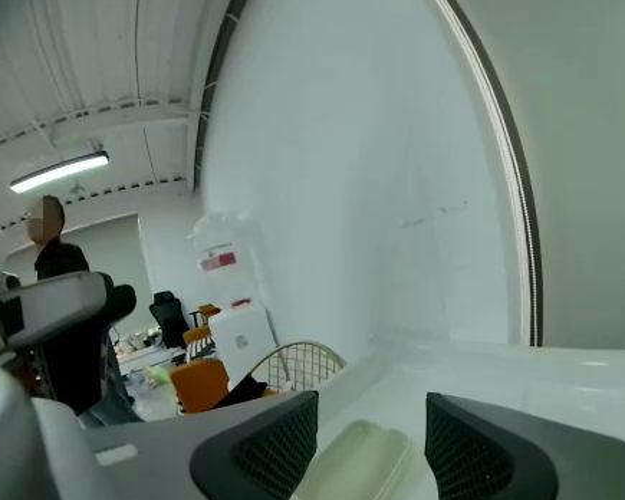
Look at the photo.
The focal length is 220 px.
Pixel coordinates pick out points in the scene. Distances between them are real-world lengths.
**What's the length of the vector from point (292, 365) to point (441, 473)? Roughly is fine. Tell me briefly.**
roughly 760 millimeters

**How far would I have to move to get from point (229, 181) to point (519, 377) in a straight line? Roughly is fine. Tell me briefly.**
About 1555 millimeters apart.

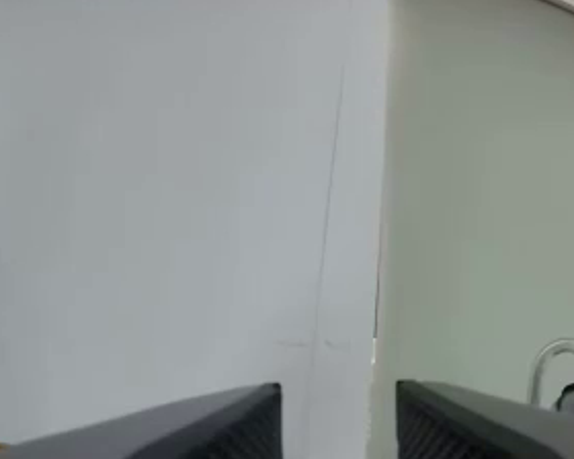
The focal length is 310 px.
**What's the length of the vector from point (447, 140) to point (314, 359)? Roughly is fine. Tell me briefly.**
roughly 648 millimeters

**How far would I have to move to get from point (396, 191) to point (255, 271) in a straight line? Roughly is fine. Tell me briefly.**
About 399 millimeters apart.

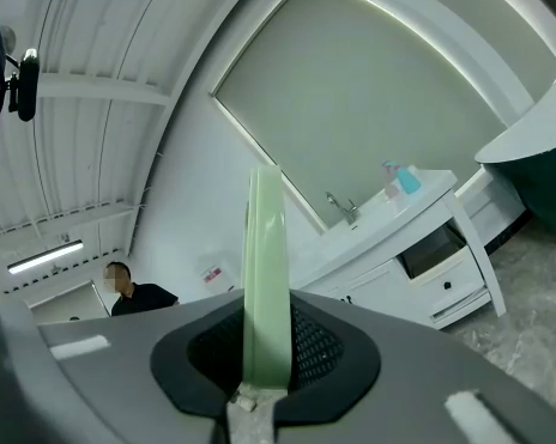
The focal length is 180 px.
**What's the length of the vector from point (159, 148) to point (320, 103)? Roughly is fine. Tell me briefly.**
roughly 1894 millimeters

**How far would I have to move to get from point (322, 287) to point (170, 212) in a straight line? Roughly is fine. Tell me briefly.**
About 2009 millimeters apart.

